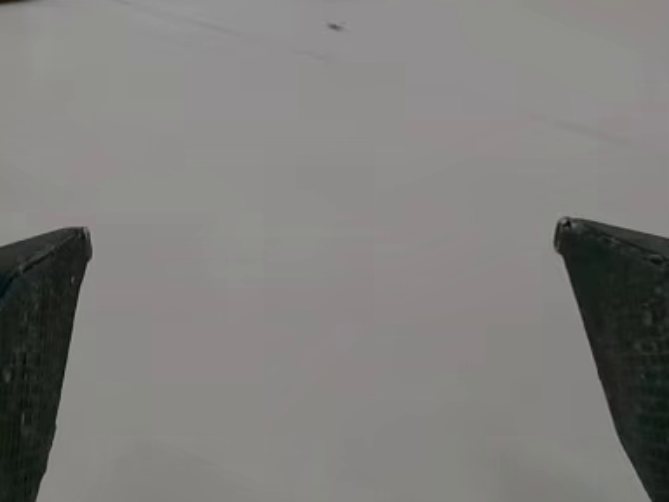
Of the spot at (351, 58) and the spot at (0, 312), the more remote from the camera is the spot at (351, 58).
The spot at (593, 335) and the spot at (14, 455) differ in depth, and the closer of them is the spot at (14, 455).
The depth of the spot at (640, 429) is 0.088 m.
